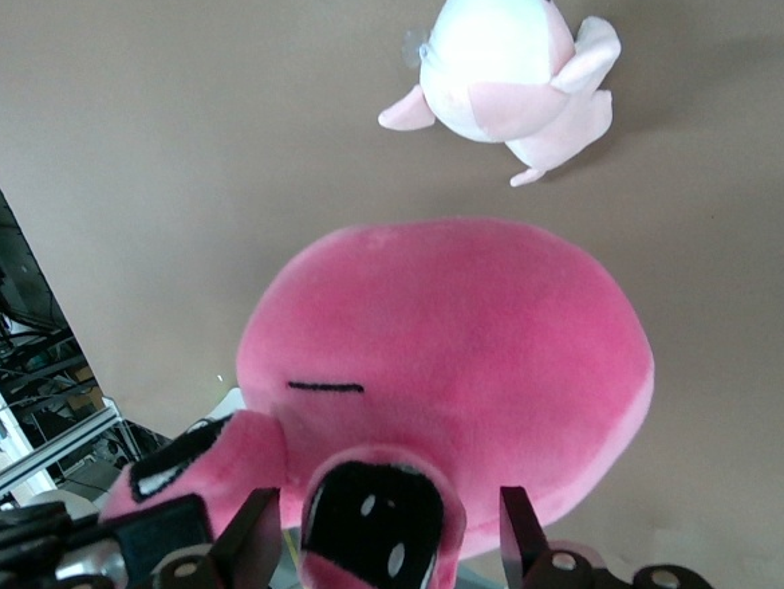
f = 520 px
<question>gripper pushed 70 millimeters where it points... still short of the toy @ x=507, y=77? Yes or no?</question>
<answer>Yes.</answer>
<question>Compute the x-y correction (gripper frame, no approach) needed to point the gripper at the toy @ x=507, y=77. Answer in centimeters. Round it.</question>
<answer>right: 6, up: 19</answer>
